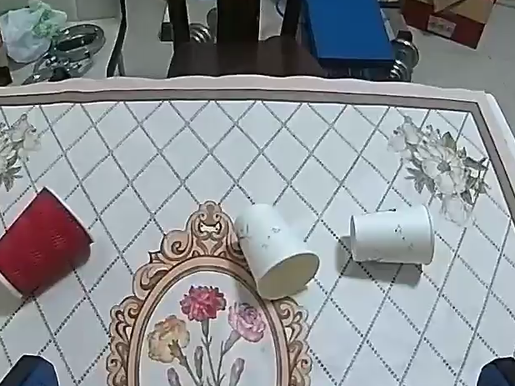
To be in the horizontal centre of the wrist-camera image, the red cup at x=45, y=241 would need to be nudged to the right.
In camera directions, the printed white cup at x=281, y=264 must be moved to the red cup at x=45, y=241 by 256 mm to the left, 22 mm up and 3 mm back.
